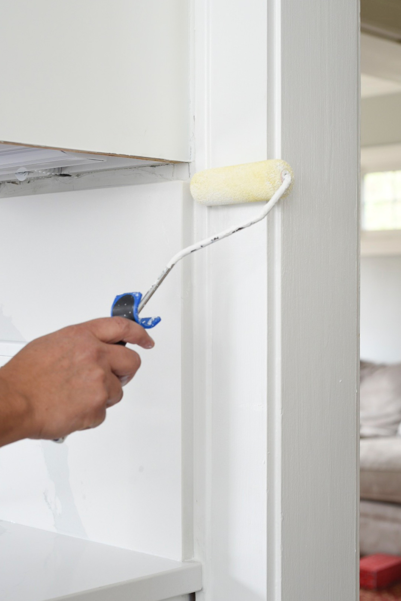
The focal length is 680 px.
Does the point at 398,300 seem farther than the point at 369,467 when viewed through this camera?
Yes

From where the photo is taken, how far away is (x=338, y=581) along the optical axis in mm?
852

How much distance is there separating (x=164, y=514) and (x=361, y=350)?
418cm

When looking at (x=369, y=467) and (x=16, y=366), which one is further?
(x=369, y=467)

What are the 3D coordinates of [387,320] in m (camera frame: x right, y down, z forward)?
(1.33, 0.14, 4.80)

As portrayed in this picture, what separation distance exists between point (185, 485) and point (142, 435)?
0.28 feet

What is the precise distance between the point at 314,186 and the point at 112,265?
0.92ft

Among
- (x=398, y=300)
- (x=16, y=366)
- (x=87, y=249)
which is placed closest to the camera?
(x=16, y=366)

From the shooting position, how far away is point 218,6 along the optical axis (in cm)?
81

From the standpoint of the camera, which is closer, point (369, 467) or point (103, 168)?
point (103, 168)

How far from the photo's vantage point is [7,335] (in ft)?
3.38

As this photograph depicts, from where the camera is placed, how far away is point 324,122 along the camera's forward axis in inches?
32.9

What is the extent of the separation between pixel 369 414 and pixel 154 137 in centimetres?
348

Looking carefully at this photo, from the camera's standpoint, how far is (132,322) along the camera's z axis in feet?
2.14

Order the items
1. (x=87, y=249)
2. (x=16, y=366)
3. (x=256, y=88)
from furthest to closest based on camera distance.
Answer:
(x=87, y=249)
(x=256, y=88)
(x=16, y=366)

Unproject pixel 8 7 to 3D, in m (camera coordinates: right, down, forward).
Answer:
(-0.19, -0.29, 0.66)

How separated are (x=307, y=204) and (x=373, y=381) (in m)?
3.50

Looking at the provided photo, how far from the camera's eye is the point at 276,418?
773 millimetres

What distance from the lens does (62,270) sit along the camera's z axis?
3.11ft

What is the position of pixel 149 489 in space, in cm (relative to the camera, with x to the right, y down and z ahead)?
(-6, 24, 85)

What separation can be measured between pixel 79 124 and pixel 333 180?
0.32 meters

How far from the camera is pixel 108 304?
0.89 metres

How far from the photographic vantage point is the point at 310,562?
2.66 ft
